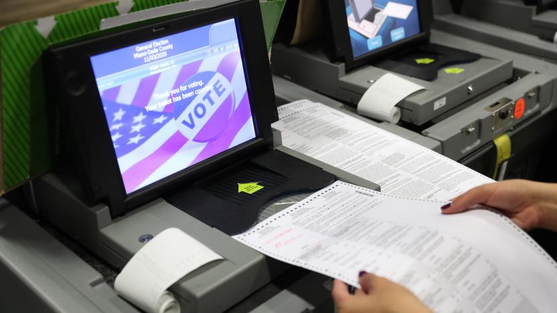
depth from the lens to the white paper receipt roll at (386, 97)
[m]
1.58

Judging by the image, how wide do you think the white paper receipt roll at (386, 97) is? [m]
0.08

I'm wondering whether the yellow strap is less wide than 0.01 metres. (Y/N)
N

